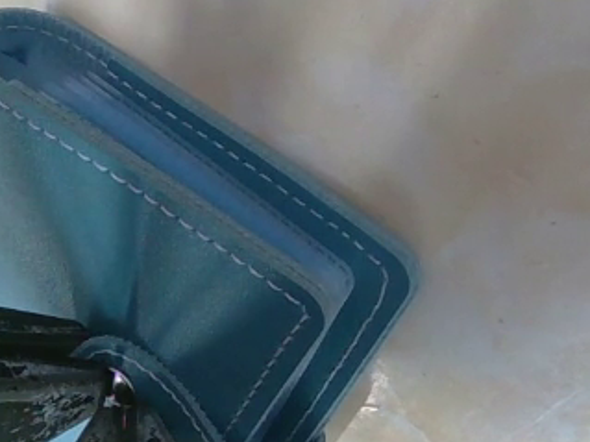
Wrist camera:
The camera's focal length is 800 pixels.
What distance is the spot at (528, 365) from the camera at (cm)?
11.6 centimeters
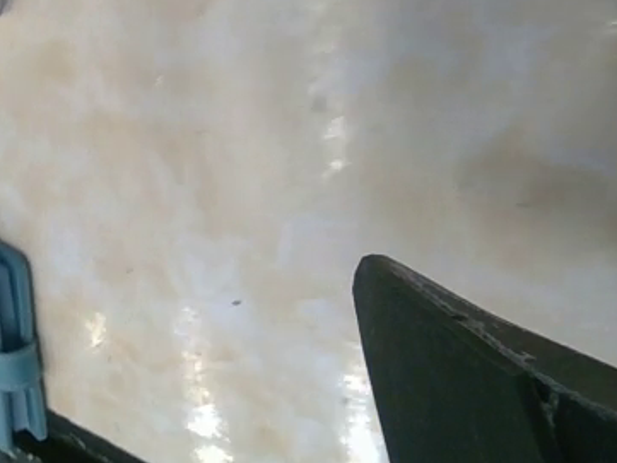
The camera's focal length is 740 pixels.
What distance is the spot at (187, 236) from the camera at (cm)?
23.4 centimeters
